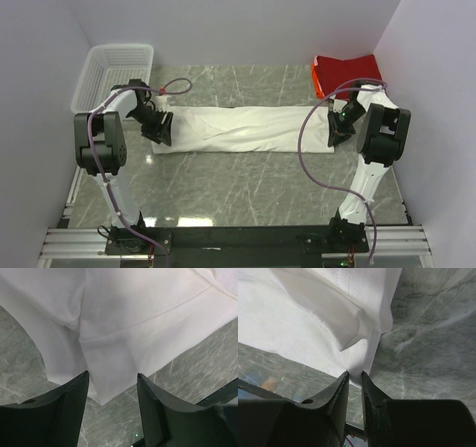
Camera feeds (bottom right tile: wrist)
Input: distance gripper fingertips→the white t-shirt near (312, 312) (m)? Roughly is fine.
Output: 0.09
